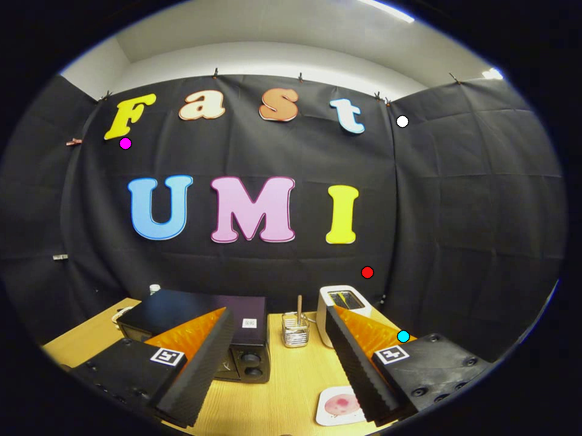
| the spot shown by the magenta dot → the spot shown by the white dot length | 160 centimeters |
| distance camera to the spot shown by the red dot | 97 centimeters |
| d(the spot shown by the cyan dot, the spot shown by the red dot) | 99 centimeters |
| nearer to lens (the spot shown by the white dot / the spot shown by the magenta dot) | The spot shown by the magenta dot |
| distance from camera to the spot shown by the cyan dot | 8 centimeters |
